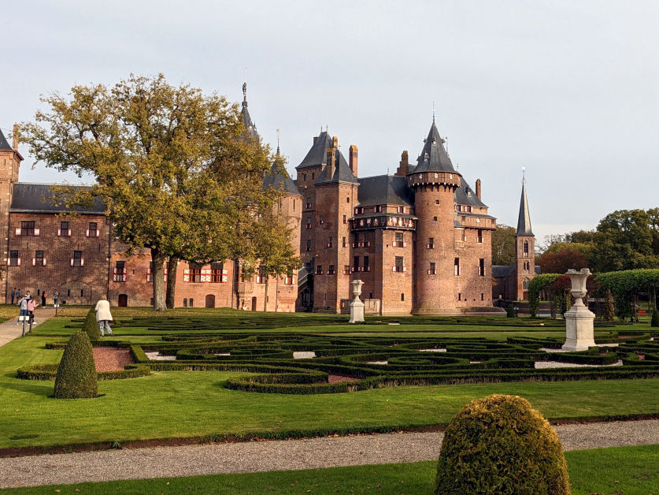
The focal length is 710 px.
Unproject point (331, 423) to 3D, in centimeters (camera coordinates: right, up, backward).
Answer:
(2, -226, -916)

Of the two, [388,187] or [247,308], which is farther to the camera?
[388,187]

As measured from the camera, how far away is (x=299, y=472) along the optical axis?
691 cm

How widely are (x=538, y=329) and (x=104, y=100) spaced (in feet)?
85.7

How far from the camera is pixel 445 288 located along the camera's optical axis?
66.9 meters

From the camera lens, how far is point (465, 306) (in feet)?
234

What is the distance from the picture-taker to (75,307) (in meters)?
44.2

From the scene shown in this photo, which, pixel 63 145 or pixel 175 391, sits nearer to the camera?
pixel 175 391

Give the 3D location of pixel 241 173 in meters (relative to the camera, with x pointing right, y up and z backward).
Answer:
(-5.21, 4.41, -42.41)

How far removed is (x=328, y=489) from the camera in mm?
6314

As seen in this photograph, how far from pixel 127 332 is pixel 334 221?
41.8 metres

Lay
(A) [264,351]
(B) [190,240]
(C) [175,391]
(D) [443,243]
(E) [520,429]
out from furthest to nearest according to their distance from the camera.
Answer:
1. (D) [443,243]
2. (B) [190,240]
3. (A) [264,351]
4. (C) [175,391]
5. (E) [520,429]

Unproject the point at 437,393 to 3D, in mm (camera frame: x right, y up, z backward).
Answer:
(1786, -2416, -11709)

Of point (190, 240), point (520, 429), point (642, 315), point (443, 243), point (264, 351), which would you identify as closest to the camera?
point (520, 429)

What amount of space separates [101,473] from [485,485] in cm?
412

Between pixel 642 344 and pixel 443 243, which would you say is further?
pixel 443 243

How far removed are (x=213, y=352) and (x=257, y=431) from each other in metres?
10.7

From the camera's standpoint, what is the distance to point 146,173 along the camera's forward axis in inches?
1477

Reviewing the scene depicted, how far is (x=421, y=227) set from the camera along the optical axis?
221 feet

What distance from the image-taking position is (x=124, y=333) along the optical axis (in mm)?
26257

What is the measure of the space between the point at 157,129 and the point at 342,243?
2926 centimetres

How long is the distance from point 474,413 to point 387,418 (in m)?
4.87

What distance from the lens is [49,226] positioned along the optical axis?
57220 millimetres
